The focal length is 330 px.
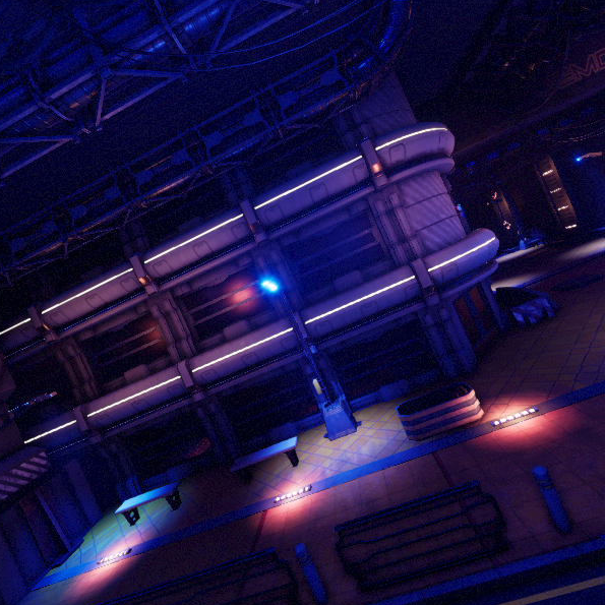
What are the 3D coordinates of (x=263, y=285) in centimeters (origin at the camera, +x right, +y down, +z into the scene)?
(-126, -56, 1052)

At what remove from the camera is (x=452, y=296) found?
13.1 m

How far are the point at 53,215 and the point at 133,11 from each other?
739 centimetres

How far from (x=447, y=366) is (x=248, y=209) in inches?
376

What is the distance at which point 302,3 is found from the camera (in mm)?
5678

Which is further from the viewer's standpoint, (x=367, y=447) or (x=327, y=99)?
(x=367, y=447)

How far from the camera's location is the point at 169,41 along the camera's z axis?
17.7ft

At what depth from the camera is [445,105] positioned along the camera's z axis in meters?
19.5

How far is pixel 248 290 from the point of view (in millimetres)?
13693

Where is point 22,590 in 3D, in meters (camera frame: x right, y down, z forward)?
(-8.96, 9.22, 10.34)

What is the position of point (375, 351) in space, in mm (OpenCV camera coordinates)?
(2977, 1987, 13345)

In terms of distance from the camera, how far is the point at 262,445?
1386 cm

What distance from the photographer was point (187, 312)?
1392cm

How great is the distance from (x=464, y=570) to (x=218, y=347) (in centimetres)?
995

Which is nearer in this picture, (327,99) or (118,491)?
(327,99)

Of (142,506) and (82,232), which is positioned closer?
(82,232)

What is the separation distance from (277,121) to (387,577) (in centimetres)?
1102

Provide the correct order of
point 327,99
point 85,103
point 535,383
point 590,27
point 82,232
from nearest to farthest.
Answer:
point 85,103, point 327,99, point 535,383, point 82,232, point 590,27

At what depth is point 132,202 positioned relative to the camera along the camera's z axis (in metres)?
10.0

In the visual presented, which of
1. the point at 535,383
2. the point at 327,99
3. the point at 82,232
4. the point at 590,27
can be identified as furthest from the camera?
the point at 590,27

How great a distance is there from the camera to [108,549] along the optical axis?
36.1 ft

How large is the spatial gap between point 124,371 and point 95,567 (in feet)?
22.9

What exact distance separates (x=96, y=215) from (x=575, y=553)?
45.6 ft
